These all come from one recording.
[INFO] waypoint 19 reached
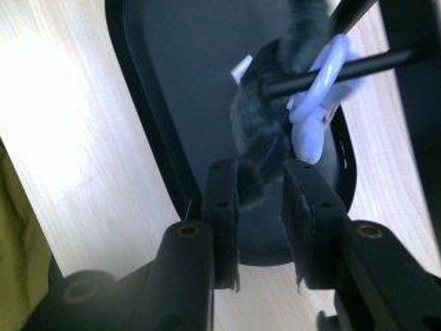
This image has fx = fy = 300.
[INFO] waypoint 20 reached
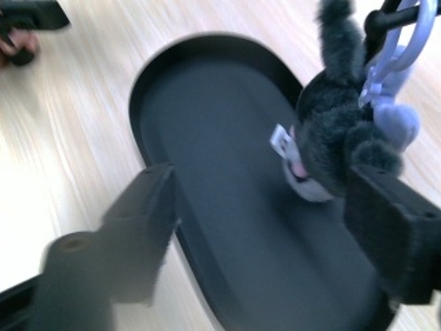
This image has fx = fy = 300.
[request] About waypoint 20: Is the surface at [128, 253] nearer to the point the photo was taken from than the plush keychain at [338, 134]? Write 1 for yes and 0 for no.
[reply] 1
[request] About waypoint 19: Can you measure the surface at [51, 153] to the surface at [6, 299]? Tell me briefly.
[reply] approx 22.5 cm
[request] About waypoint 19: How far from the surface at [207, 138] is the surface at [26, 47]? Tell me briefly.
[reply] Approximately 18.8 cm.
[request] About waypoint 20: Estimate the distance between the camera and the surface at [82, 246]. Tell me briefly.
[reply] 6.7 cm from the camera.
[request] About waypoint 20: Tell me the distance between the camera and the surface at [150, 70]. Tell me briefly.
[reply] Maybe 28.8 cm.
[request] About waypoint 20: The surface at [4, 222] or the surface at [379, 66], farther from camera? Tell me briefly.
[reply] the surface at [4, 222]
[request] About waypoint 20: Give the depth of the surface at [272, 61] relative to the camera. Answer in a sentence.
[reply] I'd say 28.5 cm.
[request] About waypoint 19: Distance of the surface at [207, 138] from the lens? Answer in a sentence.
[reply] I'd say 27.1 cm.
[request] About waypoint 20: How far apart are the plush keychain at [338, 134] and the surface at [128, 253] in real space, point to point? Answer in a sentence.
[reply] That's roughly 14.1 cm.
